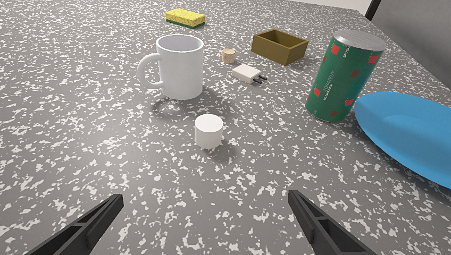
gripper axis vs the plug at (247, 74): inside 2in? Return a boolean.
false
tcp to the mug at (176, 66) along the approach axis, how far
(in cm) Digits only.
21.6
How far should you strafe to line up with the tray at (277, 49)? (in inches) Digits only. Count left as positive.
-5.1
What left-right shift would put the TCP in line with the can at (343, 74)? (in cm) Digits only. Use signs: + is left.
-17.0
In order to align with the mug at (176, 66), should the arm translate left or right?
left
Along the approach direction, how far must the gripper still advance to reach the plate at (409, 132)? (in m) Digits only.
0.211
